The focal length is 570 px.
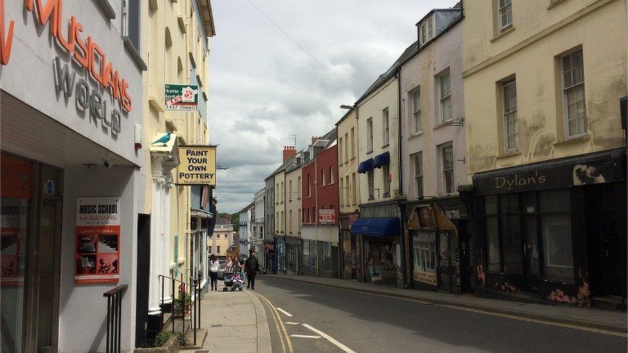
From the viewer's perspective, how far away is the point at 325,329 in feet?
39.7

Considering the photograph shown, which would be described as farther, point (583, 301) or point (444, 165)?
point (444, 165)

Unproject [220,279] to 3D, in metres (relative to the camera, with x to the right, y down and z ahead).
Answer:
(-7.80, 8.57, 47.12)

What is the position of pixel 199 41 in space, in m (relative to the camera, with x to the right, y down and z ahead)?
(-4.53, -5.36, 22.44)

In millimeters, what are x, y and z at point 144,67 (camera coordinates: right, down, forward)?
(-2650, -1700, 8844)

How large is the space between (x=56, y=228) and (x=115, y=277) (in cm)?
103

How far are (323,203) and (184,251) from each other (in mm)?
24758

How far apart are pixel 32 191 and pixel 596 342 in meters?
8.95

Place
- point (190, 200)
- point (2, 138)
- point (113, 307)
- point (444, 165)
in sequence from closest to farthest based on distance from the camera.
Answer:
1. point (2, 138)
2. point (113, 307)
3. point (190, 200)
4. point (444, 165)

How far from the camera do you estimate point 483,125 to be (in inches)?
722

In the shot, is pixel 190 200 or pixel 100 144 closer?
pixel 100 144

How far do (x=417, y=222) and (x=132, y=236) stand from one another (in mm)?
16622

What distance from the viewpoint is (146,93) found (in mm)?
9656

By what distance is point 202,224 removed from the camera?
79.0ft

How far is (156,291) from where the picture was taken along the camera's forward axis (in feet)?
33.6

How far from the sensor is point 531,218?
16.1 meters

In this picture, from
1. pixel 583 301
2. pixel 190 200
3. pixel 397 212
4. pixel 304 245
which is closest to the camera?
pixel 583 301

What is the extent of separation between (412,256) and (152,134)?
1634 centimetres

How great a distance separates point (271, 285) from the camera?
31000 mm

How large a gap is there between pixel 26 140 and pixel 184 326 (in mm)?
5495

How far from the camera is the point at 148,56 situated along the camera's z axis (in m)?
10.1

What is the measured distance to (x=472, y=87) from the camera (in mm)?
19016

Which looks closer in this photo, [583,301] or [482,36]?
[583,301]
